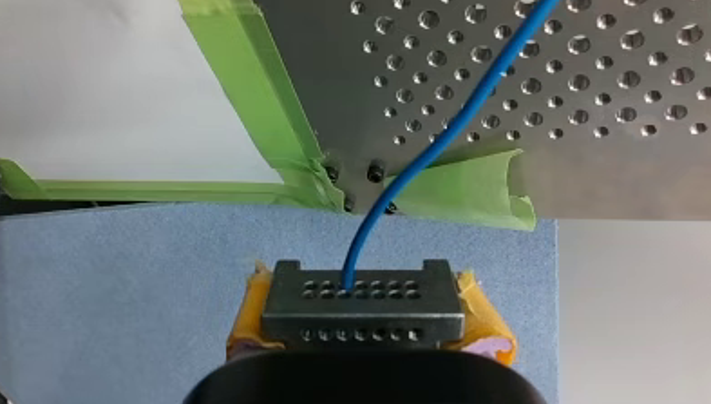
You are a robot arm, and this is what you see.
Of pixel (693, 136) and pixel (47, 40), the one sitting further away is pixel (47, 40).
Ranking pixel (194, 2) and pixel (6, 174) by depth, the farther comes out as pixel (6, 174).
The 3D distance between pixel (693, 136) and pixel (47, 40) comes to 35.5 cm.
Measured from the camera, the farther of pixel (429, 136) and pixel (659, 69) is pixel (429, 136).
